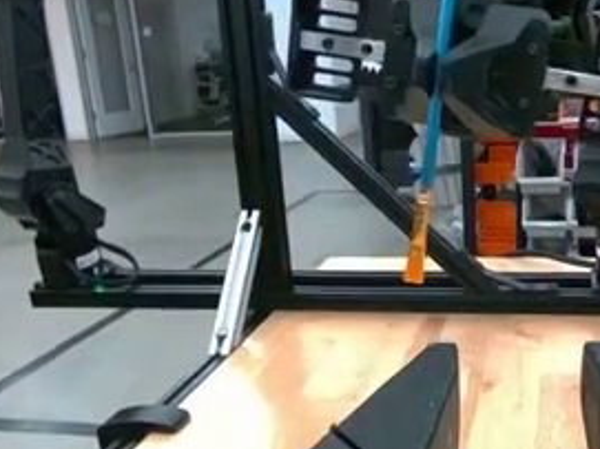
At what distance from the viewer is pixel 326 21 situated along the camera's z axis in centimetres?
37.1

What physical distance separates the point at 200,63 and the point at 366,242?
9.363 feet

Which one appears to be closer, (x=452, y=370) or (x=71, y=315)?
(x=452, y=370)

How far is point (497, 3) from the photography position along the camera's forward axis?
0.33 meters

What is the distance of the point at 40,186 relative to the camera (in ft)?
2.61

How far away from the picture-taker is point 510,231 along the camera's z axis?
9.244 feet

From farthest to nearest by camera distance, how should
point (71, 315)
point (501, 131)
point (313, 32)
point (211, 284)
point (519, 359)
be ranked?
point (71, 315)
point (211, 284)
point (519, 359)
point (313, 32)
point (501, 131)

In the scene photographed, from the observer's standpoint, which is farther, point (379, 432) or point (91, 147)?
point (91, 147)

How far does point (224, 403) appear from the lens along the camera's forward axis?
58.1 centimetres

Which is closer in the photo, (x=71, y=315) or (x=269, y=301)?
(x=269, y=301)

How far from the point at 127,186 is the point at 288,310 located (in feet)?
14.68

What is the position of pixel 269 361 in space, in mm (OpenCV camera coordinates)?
(-25, 122, 650)

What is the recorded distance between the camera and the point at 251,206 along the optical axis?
749mm

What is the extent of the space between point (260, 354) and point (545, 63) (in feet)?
1.41

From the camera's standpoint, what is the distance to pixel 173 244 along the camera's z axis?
12.214 ft

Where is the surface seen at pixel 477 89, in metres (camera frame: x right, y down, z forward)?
(0.075, -0.057, 0.297)

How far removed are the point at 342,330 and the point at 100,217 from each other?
32.4 cm

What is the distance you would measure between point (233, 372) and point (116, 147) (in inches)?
221.26

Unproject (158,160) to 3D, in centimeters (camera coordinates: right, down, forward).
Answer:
(-100.9, -47.1, 564.3)

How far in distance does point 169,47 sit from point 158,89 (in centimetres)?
33.2

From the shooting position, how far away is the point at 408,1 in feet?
1.08

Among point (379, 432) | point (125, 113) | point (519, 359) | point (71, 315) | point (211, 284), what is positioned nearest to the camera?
point (379, 432)

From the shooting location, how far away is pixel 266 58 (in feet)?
2.34
